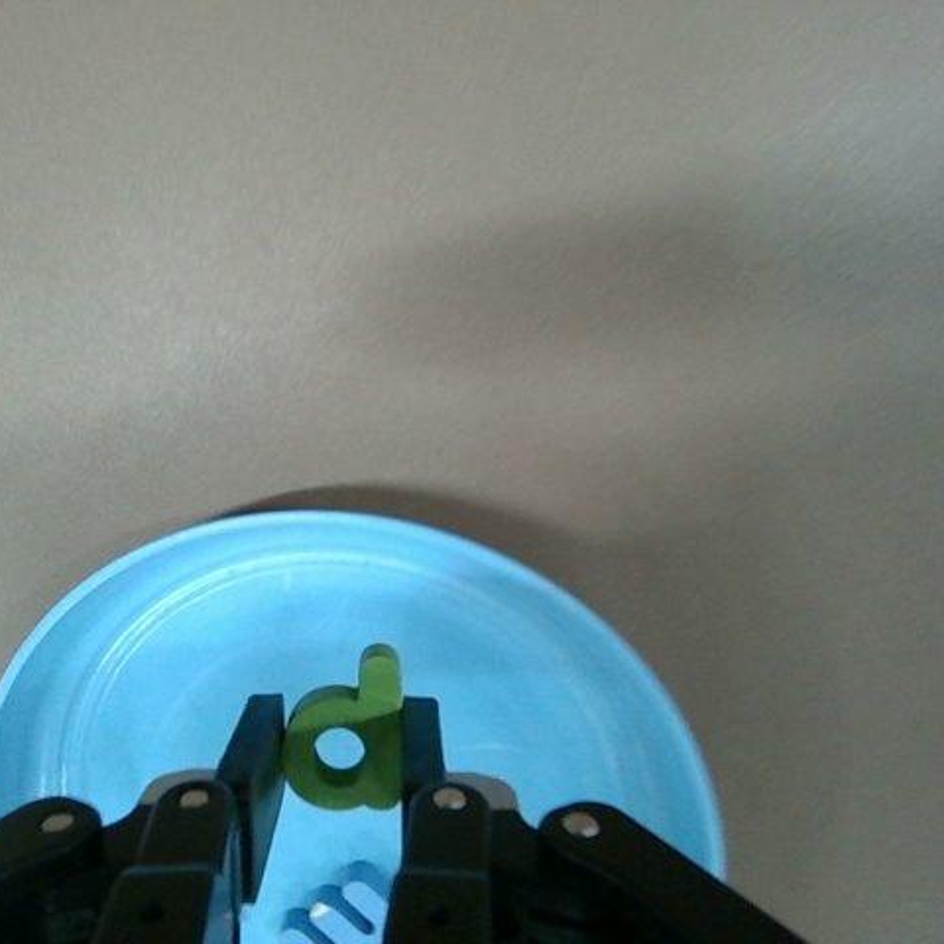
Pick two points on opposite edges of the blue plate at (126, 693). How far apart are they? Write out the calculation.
Physical size ~ 16.3 cm
Edges: (14, 660), (672, 703)
Apparent size = sqrt((672 - 14)**2 + (703 - 660)**2) = 659 px
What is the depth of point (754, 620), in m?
0.20
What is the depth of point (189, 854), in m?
0.10
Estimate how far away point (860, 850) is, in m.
0.21
